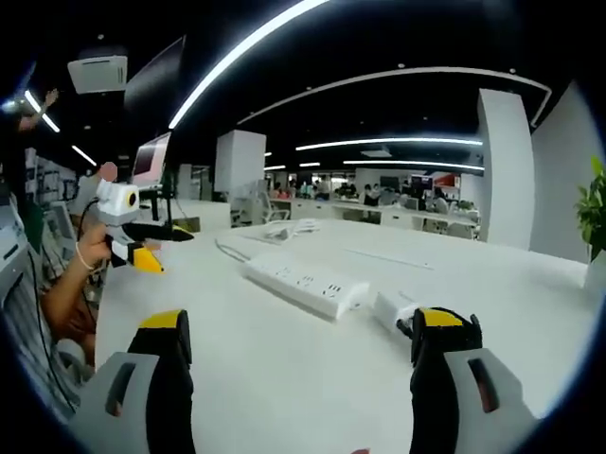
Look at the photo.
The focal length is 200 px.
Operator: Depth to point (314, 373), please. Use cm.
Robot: about 14.8 cm
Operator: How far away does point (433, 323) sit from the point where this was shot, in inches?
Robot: about 3.1 in
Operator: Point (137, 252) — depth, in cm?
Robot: about 19.8 cm
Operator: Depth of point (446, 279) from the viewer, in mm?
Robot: about 329 mm
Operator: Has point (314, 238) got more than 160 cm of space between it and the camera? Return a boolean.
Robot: false
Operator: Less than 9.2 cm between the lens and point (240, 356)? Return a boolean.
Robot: false
